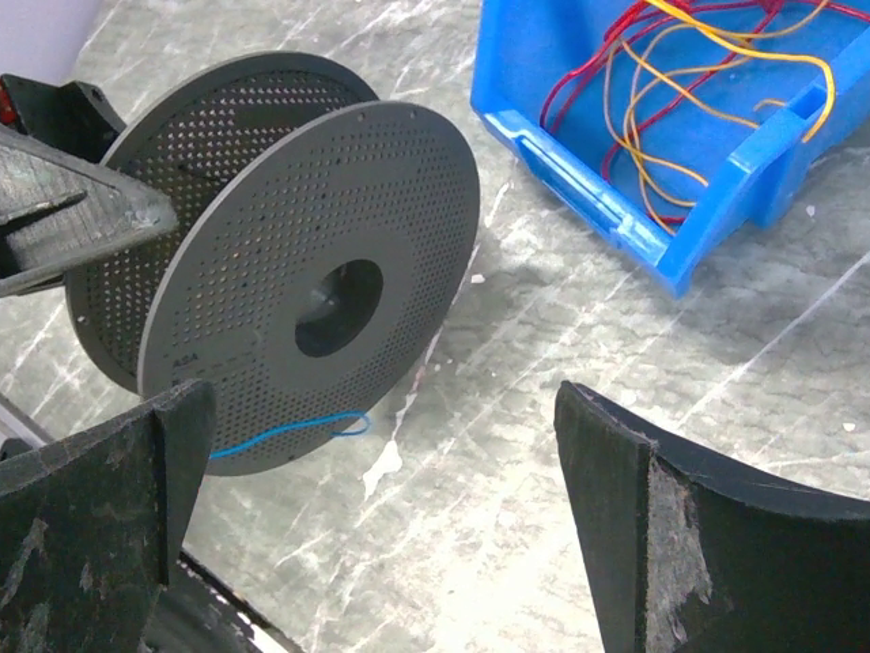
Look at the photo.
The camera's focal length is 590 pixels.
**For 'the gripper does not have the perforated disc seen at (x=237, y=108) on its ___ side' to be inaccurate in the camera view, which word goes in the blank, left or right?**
Left.

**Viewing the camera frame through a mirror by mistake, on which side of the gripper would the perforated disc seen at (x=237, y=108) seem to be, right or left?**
Right.

